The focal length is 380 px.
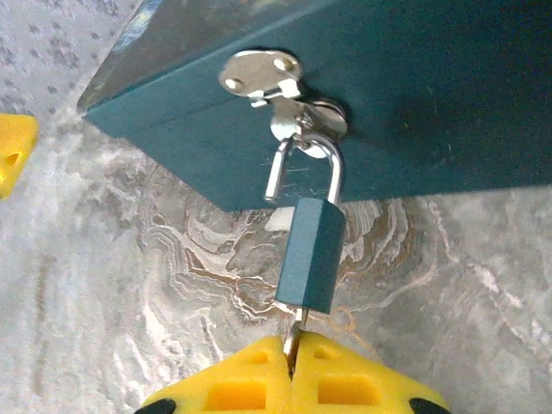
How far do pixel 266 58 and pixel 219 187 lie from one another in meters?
0.08

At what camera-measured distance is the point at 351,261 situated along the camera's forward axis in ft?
0.41

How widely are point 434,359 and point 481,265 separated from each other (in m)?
0.03

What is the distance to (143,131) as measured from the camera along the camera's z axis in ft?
0.43

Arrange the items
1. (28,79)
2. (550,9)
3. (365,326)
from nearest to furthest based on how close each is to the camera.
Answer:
1. (550,9)
2. (365,326)
3. (28,79)

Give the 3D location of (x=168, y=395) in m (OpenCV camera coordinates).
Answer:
(-0.019, 0.033, 0.066)

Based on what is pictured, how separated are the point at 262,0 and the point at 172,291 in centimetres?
13.1

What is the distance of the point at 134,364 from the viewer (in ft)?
0.54

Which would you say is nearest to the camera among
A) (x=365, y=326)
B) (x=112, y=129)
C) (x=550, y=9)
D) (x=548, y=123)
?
(x=550, y=9)

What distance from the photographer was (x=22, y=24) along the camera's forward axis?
1.866 feet

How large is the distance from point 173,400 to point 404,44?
79mm

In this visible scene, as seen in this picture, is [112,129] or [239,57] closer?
[239,57]

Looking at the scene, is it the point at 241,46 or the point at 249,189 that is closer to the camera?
the point at 241,46

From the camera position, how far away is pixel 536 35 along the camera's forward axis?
66mm

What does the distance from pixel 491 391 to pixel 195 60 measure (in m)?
0.11

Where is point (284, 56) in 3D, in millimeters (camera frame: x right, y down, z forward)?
(2, -33, 84)

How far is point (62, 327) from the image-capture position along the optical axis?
0.714 feet

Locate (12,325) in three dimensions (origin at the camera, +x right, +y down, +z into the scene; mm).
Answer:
(-181, 82, 261)

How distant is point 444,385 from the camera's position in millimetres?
90

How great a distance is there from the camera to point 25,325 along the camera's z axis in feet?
0.81

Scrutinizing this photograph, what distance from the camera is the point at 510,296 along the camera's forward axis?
9.2 centimetres

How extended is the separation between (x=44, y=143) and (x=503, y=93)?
538mm

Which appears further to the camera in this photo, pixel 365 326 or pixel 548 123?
pixel 365 326
